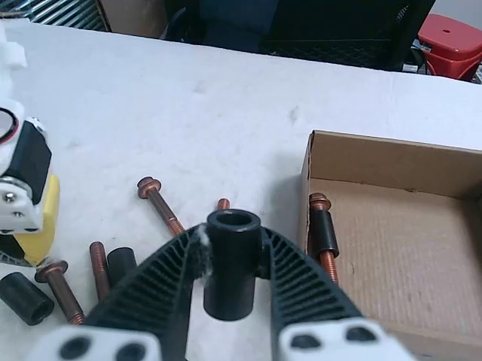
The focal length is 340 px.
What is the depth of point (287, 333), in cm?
7.6
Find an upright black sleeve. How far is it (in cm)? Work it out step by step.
Pixel: (234, 249)
Edges: (222, 319), (236, 209)
Size in pixels = sqrt((236 - 222)**2 + (319 - 209)**2) = 111 px
Real size ~ 4.1 cm
Depth = focal length * real size / size in pixels = 340 * 4.1 / 111 = 12.6 cm
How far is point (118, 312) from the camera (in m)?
0.084
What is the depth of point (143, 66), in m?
0.423
